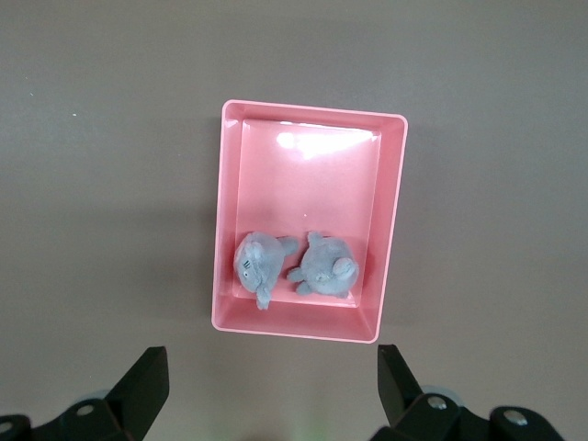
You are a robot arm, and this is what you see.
Question: In this wrist-cam shot, is the pink bin near (x=303, y=170) on the left or the right side of the fingers?
Answer: right

Question: In this wrist-cam shot, is the plush toy near (x=260, y=254) on the left or the right side of the fingers?
Answer: left

Question: wrist view, fingers at the pink bin near (x=303, y=170), up or down?
Answer: up

Question: Would the plush toy near (x=260, y=254) remain out ahead of the end effector after it moves 150 millimetres forward?
Answer: yes

Question: how much further forward from the gripper tips to the pink bin near (x=303, y=170)
In mm, please. No need to be exact. Leave out the unit.
Answer: 418

